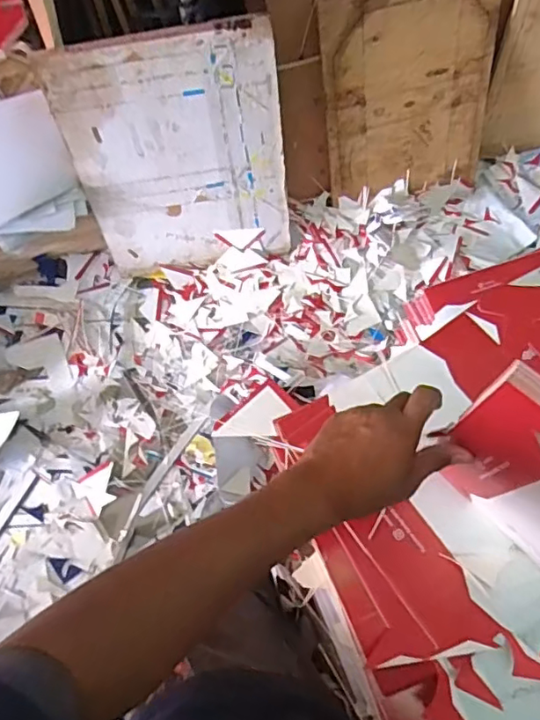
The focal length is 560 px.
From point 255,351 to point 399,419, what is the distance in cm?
101.0

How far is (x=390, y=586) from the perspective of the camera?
0.545 m

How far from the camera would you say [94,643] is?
0.333 meters

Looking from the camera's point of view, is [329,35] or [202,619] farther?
[329,35]

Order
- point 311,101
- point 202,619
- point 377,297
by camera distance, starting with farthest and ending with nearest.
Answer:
point 377,297, point 311,101, point 202,619

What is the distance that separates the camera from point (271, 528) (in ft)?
1.315

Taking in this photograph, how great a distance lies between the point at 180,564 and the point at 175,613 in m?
0.030

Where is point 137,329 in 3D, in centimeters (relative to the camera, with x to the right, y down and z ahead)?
(-35.3, -8.1, 149.7)

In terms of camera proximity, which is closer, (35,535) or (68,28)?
(68,28)

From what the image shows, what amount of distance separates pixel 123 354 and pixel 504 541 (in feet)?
3.680

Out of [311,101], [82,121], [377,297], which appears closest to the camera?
[82,121]

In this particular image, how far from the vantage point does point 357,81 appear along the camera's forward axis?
4.202ft

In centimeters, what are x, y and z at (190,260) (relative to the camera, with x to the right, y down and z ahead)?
(-21.4, -26.9, 151.3)

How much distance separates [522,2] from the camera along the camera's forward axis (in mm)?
1264

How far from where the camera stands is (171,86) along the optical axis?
1.160 m

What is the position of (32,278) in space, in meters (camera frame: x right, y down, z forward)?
(-0.645, -0.221, 1.522)

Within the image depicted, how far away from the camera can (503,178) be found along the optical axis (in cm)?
161.3

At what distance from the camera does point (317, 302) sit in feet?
4.854

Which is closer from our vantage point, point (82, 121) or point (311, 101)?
point (82, 121)

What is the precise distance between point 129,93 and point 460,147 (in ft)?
2.795

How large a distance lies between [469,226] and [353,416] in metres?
1.267

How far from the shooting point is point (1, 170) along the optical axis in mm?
1298

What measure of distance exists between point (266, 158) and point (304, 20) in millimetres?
288
